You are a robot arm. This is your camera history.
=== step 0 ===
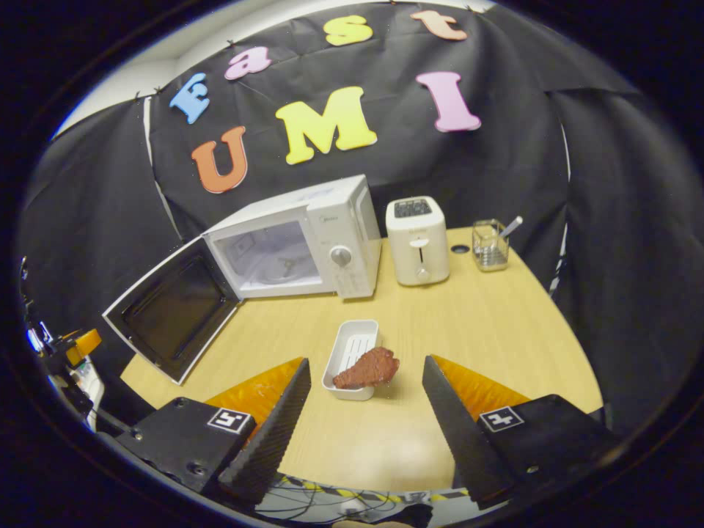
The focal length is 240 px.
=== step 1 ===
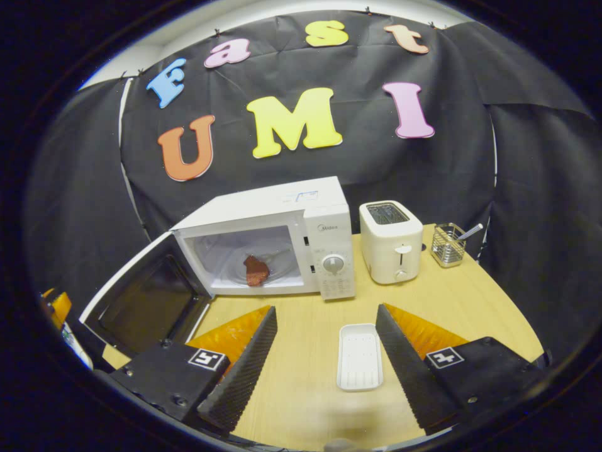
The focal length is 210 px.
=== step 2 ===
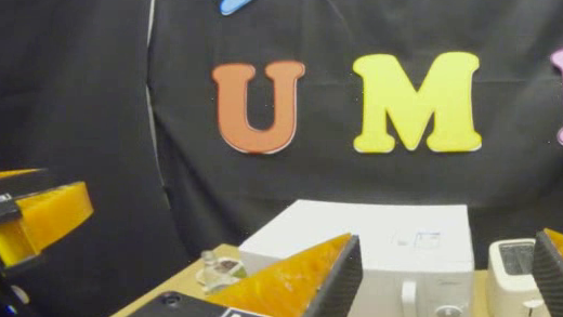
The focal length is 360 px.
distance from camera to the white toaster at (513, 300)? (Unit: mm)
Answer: 460
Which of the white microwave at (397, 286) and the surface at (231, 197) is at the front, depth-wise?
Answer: white microwave at (397, 286)
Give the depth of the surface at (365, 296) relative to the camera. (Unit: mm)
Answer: 534
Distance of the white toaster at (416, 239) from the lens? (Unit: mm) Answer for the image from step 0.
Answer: 451
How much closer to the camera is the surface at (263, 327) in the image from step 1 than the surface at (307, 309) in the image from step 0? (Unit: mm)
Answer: 424
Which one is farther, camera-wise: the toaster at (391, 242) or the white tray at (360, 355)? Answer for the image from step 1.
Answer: toaster
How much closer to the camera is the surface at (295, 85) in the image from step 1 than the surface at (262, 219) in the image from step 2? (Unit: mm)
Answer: 504
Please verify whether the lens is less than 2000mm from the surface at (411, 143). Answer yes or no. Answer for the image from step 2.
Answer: Yes.
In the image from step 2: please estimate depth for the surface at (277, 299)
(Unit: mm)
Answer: 108
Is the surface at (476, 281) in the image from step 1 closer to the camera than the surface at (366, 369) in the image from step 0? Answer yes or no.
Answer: No.
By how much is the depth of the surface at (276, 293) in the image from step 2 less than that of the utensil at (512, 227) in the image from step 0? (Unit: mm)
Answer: 277
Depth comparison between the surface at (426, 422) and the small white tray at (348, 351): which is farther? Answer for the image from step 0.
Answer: small white tray at (348, 351)
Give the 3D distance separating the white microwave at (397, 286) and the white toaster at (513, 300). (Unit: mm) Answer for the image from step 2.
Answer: 215
